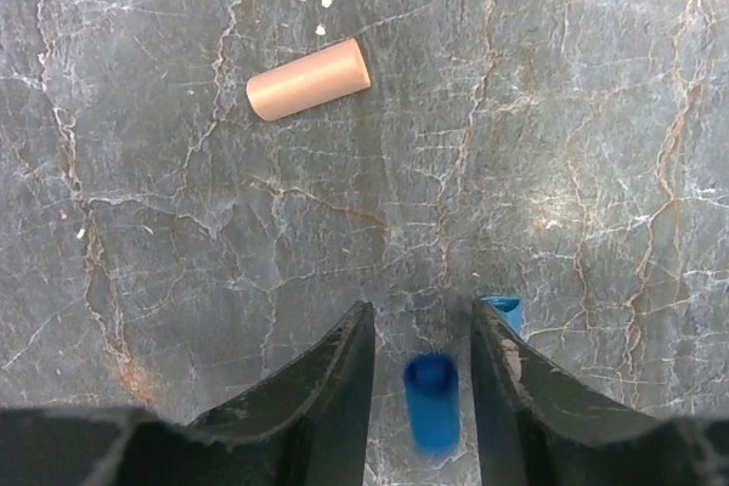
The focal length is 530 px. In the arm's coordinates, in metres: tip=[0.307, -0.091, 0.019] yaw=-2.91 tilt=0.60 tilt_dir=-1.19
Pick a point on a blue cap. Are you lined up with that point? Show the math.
Blue cap: at (430, 401)
Spot straight below the gripper: (425, 298)
Gap right in the image: about 0.003 m
Gap up in the image: about -0.032 m
Image right, in the arm's axes = (cos(yaw), sin(yaw)) = (cos(-2.91), sin(-2.91)) = (-0.973, -0.230)
Image up, in the arm's axes = (-sin(yaw), cos(yaw)) = (0.230, -0.973)
Move = gap right * image right + gap up * image up = 0.003 * (-0.973, -0.230) + (-0.032) * (0.230, -0.973) = (-0.010, 0.030) m
Target = tip + move = (0.307, -0.091) + (-0.010, 0.030) = (0.297, -0.061) m
Distance to move = sqrt((-0.010)^2 + 0.030^2) = 0.032 m
Lined up (within 0.02 m)? 0.032 >= 0.02, so no
